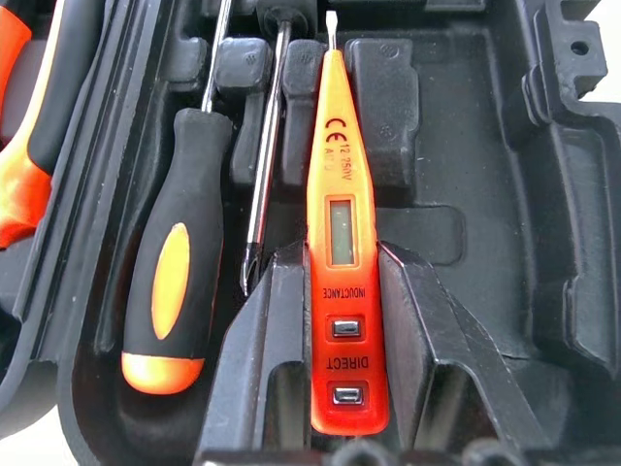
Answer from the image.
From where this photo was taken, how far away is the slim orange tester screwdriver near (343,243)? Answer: approximately 9.1 centimetres
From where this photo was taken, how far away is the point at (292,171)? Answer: approximately 11.3 centimetres
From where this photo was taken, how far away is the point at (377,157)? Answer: approximately 10.8 centimetres
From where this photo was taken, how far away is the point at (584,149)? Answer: approximately 10.1 centimetres
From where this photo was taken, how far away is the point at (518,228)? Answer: approximately 11.5 centimetres
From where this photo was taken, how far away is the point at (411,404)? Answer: approximately 6.5 centimetres
